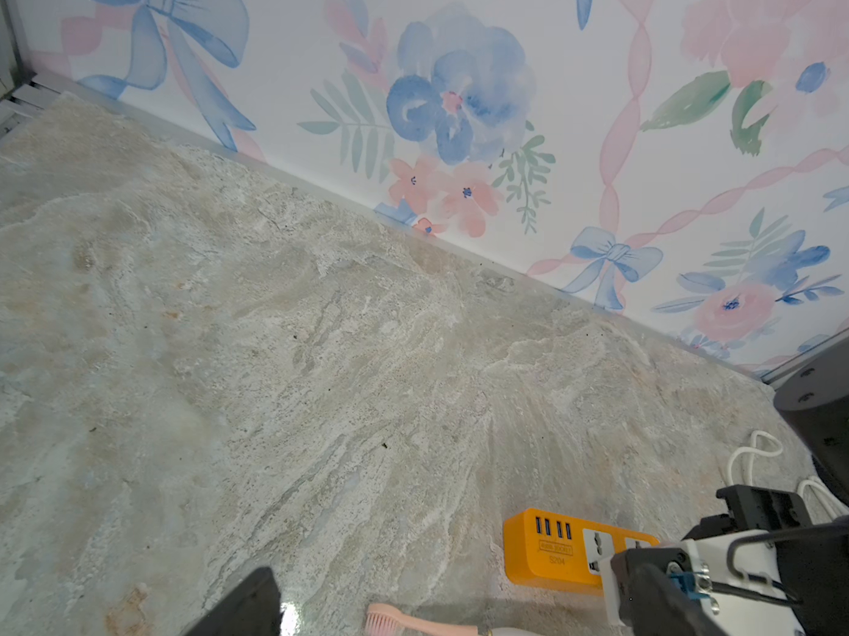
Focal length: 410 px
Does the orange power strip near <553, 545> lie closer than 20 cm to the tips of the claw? No
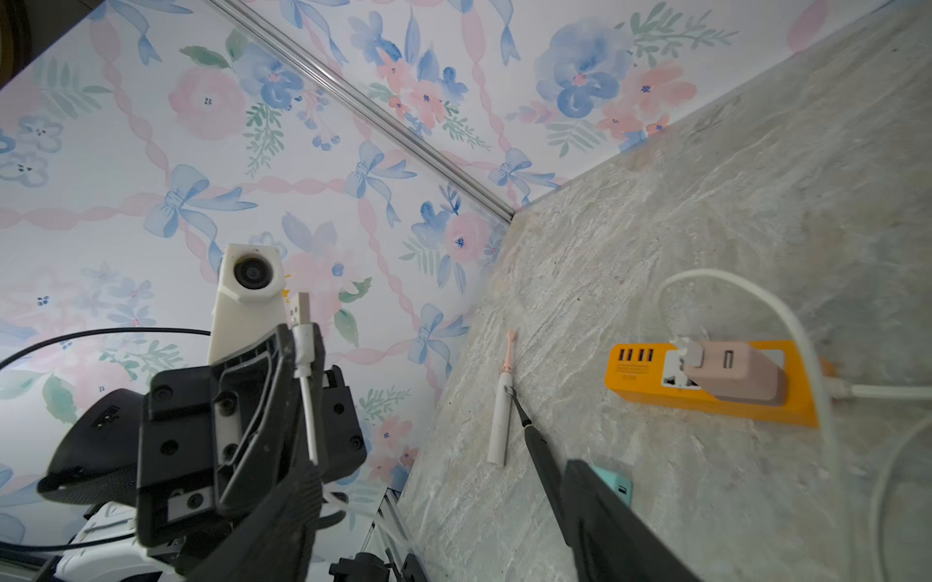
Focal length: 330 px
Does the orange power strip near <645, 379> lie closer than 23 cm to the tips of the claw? No
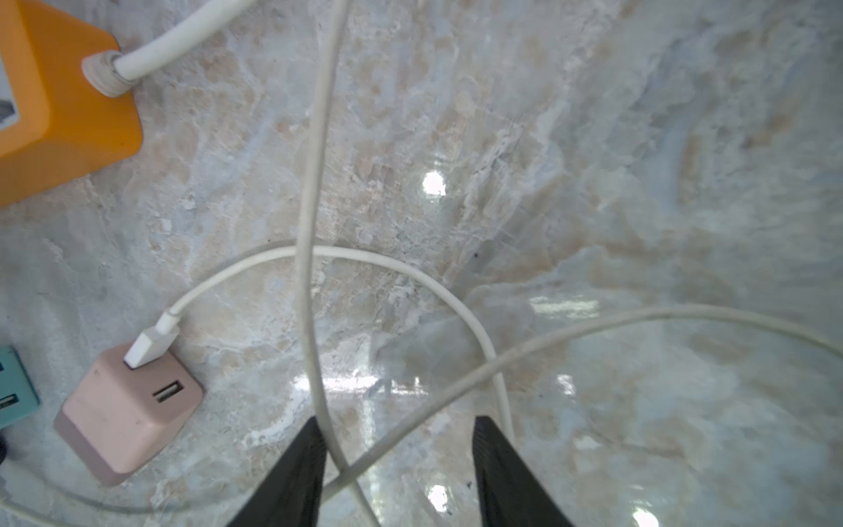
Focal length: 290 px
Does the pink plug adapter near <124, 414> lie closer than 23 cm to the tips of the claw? Yes
